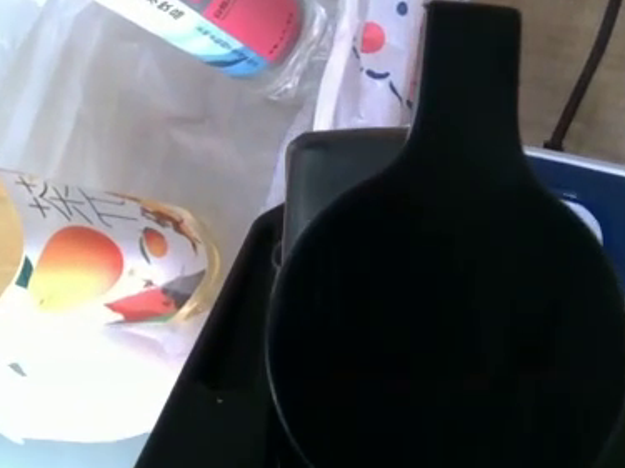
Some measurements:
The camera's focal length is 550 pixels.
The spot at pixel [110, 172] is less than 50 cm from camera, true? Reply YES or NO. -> YES.
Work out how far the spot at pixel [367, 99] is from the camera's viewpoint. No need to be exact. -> 20 cm or so.
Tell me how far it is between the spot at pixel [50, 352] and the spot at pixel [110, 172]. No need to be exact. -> roughly 13 cm
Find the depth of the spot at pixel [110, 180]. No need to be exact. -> 36 cm.
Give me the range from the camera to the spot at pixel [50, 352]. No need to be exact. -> Close to 27 cm.
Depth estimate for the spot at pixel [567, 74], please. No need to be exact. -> The camera is 24 cm from the spot at pixel [567, 74].
